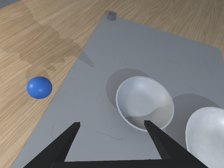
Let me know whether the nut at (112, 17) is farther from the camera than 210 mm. yes
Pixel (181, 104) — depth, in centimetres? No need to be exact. Pixel (181, 104) sits about 28 cm away.
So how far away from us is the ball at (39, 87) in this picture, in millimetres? Somewhere near 218 mm.
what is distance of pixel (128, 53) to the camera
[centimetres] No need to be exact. Looks like 34 cm.
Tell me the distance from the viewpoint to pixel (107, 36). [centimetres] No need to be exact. Maybe 36 cm.
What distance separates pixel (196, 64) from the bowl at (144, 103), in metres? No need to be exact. Close to 0.20 m.
